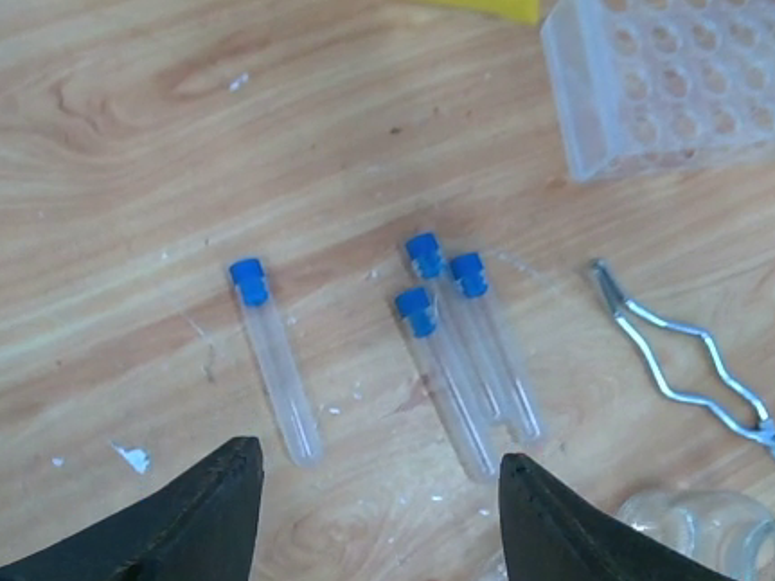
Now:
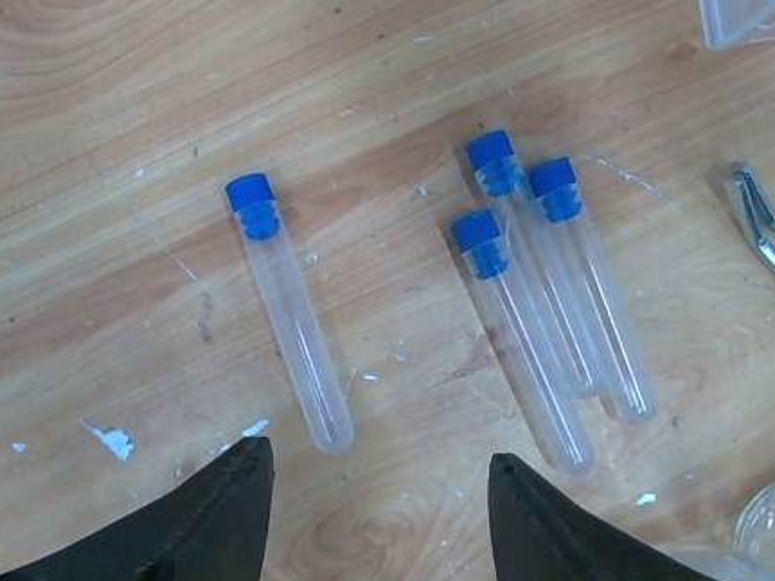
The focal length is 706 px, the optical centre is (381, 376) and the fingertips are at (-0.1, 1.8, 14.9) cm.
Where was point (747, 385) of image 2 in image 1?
[614, 420]
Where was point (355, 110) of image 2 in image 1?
[324, 216]
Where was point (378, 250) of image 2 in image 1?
[340, 317]
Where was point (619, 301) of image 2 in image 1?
[518, 356]
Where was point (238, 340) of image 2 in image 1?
[234, 381]
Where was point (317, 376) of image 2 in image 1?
[295, 408]
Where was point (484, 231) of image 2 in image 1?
[419, 302]
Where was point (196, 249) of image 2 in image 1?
[204, 312]
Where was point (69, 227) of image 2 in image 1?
[108, 294]
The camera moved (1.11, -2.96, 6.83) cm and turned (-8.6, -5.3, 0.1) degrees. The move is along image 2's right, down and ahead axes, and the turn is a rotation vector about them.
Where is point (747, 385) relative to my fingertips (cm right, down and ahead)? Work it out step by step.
Match in image 1: (614, 420)
Lens distortion: small
Corrected for the turn = (614, 420) rotated by (8.6, 5.3, -0.1) degrees = (690, 313)
Disparity in y = 313 − 385 = -72 px
Pixels from centre = 313 − 376 = -63 px
Depth = (focal length × move down − pixels from centre × move ahead) / disparity = (706 × (-2.96) − (-63) × 6.83) / (-72) = (-2089.76 − (-430.29)) / (-72) = -1659.47 / (-72) = 23.0 cm
Right of the camera = (x − centre x) × depth / focal length = (747 − 381) × 23.0 / 706 = 11.9 cm
Down from the camera = (y − centre y) × depth / focal length = (385 − 376) × 23.0 / 706 = 0.3 cm
From the fingertips = (right, down, depth) − fingertips = (11.9, 0.3, 23.0) − (-0.1, 1.8, 14.9) = (12.0, -1.5, 8.1) cm
Is that point where the fingertips would close? no
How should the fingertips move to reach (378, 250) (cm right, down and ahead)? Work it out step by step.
Match in image 1: (340, 317)
Lens distortion: small
Corrected for the turn = (340, 317) rotated by (8.6, 5.3, -0.1) degrees = (405, 208)
Disparity in y = 208 − 250 = -42 px
Pixels from centre = 208 − 376 = -168 px
Depth = (focal length × move down − pixels from centre × move ahead) / disparity = (706 × (-2.96) − (-168) × 6.83) / (-42) = (-2089.76 − (-1147.44)) / (-42) = -942.32 / (-42) = 22.4 cm
Right of the camera = (x − centre x) × depth / focal length = (378 − 381) × 22.4 / 706 = -0.1 cm
Down from the camera = (y − centre y) × depth / focal length = (250 − 376) × 22.4 / 706 = -4.0 cm
From the fingertips = (right, down, depth) − fingertips = (-0.1, -4.0, 22.4) − (-0.1, 1.8, 14.9) = (0.0, -5.8, 7.5) cm
Is that point where the fingertips would close? no
